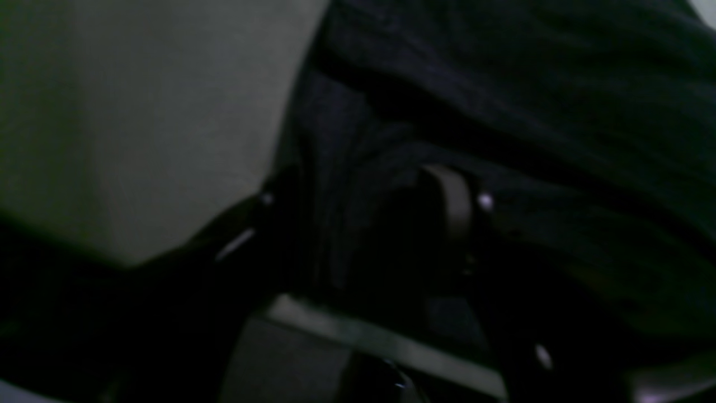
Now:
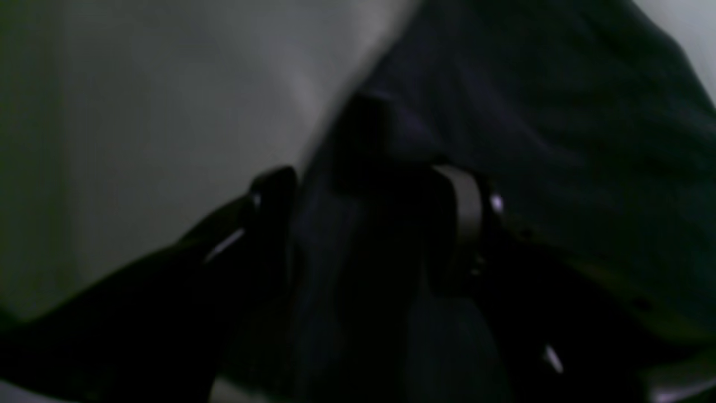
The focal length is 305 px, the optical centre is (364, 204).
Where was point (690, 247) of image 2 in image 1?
out of view
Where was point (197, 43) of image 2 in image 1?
out of view
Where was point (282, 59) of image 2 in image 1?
out of view
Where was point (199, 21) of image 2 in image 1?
out of view
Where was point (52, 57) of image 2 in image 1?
out of view
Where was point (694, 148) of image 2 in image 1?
out of view
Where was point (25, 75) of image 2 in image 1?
out of view
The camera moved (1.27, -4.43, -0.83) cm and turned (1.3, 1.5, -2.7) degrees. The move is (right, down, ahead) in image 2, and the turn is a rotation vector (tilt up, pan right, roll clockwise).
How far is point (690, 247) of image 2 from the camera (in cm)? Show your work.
Match in image 1: out of view, so can't triangulate
Depth ≈ 15.1 cm
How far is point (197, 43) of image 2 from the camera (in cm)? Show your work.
Match in image 1: out of view, so can't triangulate
Depth ≈ 11.4 cm
